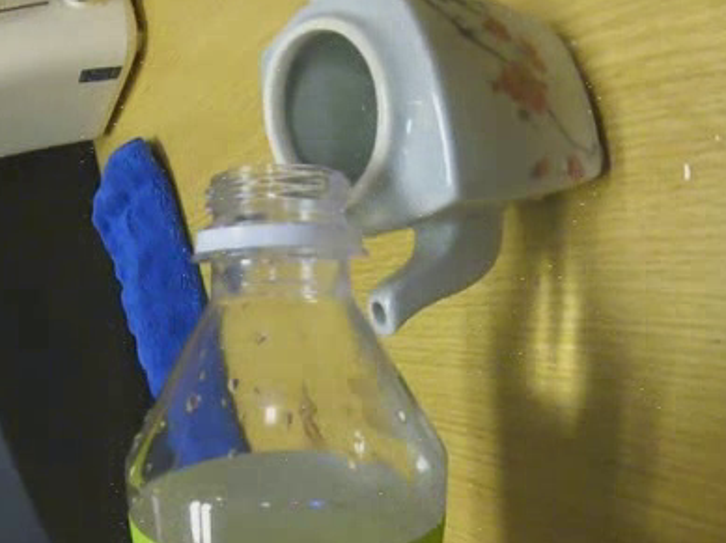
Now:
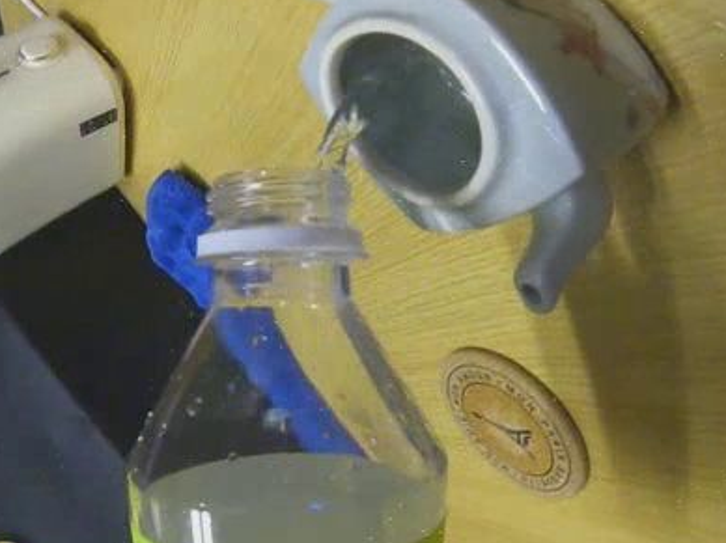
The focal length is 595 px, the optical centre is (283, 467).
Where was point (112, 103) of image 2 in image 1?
[121, 61]
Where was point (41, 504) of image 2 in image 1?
out of view
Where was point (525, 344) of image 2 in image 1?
hidden
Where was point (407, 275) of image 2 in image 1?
hidden
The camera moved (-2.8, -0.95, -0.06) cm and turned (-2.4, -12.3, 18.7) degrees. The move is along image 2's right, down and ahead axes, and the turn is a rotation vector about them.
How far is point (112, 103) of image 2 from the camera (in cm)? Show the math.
Same point in image 1: (121, 61)
Lens distortion: too large to triangulate
Depth ≈ 31.4 cm
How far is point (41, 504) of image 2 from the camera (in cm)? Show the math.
Same point in image 1: out of view, so can't triangulate
Depth ≈ 54.9 cm
